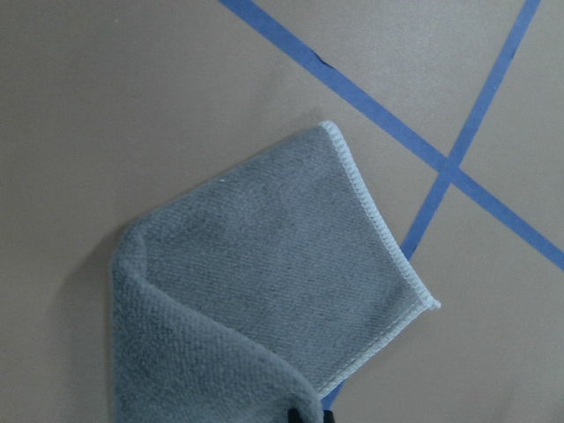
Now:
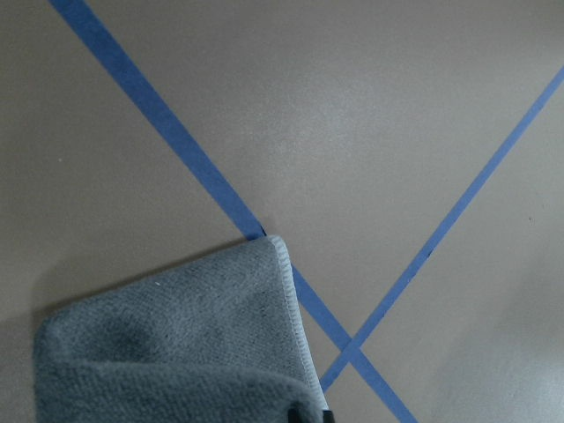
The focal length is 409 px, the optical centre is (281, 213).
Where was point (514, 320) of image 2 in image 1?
out of view
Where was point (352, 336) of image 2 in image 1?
[447, 155]
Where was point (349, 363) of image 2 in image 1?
[451, 184]
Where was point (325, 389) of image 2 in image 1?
[432, 215]
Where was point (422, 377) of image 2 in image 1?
[545, 195]
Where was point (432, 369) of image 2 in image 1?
[554, 185]
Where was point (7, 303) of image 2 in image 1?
[113, 153]
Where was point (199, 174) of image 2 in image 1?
[239, 11]
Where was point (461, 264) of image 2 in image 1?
[557, 62]
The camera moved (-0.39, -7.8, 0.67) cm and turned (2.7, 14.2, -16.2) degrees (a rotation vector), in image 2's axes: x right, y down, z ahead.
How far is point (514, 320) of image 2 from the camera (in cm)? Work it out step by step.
In image 1: out of view, so can't triangulate
Estimated depth ≈ 34.9 cm
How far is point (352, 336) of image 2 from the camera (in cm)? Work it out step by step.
In image 1: (447, 155)
Lens distortion: small
Corrected for the turn = (447, 155) rotated by (-2.7, -14.2, 16.2) degrees = (345, 209)
Shift in y = 209 - 336 = -127 px
Pixels from centre = 209 - 213 = -4 px
Depth = (focal length * move down - pixels from centre * move ahead) / shift = (409 * (-7.8) - (-4) * 0.67) / (-127) = (-3190.2 - (-2.68)) / (-127) = -3187.52 / (-127) = 25.1 cm
